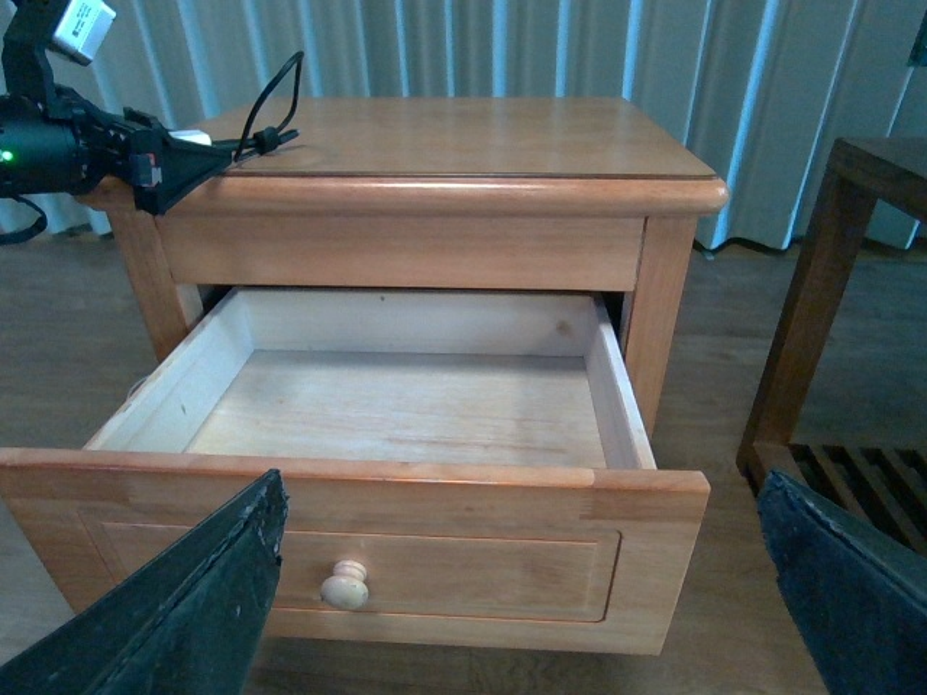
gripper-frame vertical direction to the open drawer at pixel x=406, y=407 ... down
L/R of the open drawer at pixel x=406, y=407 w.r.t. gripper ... left
